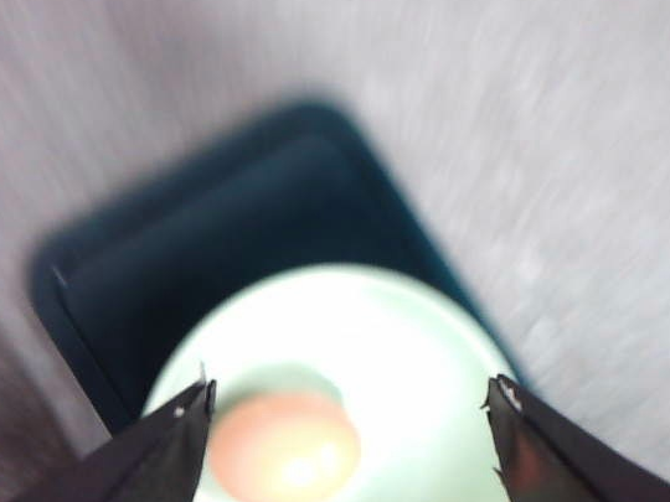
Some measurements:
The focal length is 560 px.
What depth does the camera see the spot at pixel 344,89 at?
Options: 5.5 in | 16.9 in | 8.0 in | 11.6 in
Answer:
11.6 in
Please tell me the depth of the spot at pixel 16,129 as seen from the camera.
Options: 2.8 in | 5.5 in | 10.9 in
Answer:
10.9 in
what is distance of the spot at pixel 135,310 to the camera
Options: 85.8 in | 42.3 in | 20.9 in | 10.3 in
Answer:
10.3 in
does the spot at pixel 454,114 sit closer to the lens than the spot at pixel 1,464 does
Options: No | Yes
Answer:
No
